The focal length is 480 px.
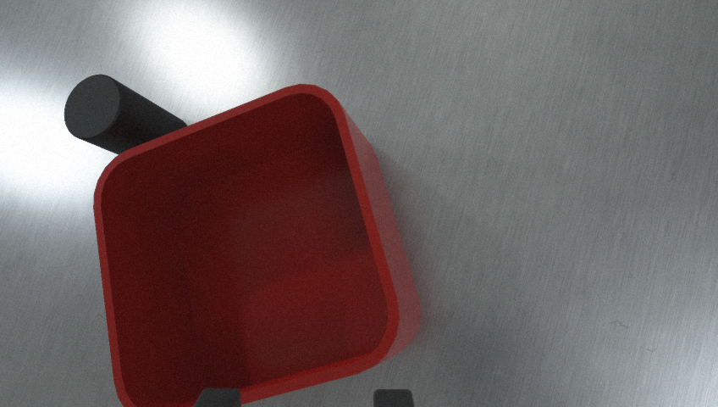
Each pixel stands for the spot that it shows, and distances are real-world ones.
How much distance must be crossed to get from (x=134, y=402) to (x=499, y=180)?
206 mm

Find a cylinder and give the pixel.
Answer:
[115,115]

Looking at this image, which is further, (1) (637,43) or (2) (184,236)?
(2) (184,236)

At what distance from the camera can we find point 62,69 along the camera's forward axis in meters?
0.351

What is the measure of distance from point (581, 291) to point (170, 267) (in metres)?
0.222

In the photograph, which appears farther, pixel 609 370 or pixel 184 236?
pixel 184 236

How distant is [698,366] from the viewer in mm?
214

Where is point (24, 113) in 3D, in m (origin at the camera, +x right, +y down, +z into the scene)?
(-0.247, -0.067, 0.352)

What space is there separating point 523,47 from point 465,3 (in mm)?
45

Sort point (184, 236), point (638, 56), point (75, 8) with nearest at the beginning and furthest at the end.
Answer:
1. point (638, 56)
2. point (184, 236)
3. point (75, 8)

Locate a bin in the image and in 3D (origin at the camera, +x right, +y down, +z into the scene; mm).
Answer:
(251, 255), at (-63, 30, 279)

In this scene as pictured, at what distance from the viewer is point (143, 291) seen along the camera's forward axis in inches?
9.72

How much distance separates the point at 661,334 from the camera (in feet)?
0.724

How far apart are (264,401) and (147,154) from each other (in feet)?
0.479

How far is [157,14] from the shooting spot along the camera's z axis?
338 mm

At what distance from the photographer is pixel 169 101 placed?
1.051ft

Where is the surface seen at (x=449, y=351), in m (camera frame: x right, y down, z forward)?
(0.046, 0.075, 0.243)

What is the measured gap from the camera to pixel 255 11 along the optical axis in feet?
1.040

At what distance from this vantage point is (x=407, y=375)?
246 millimetres
